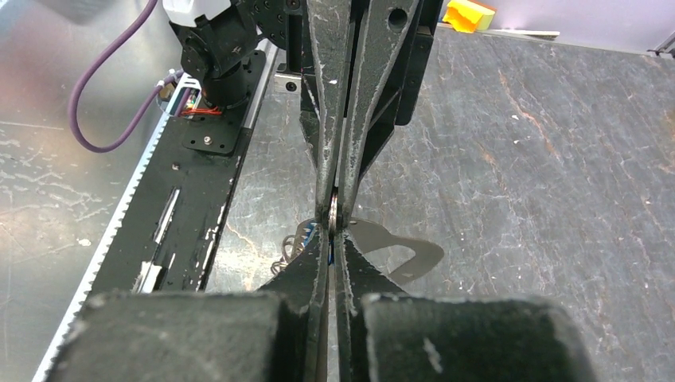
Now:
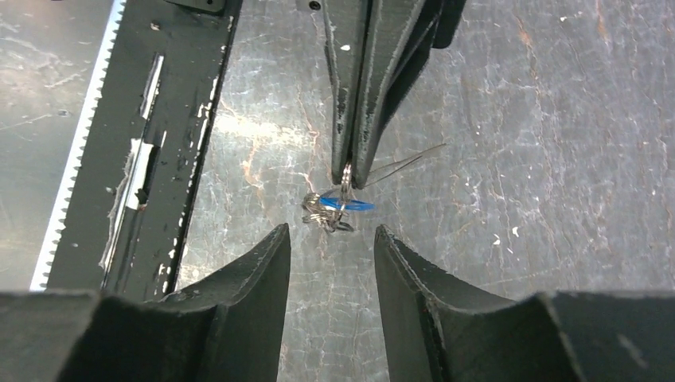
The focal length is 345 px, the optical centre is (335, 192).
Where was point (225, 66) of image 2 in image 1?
[232, 195]
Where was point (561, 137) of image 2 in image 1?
[541, 238]
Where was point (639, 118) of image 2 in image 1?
[607, 217]
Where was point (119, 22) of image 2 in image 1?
[146, 166]
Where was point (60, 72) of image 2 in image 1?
[89, 207]
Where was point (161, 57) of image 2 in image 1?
[178, 191]
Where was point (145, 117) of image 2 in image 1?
[157, 241]
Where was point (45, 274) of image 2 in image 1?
out of view
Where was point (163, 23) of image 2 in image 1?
[182, 164]
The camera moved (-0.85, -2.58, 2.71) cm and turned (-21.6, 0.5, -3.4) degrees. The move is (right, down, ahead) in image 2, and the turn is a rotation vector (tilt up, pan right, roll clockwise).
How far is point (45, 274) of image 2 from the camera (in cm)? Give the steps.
In image 1: out of view, so can't triangulate
Depth by eye ≈ 33.9 cm
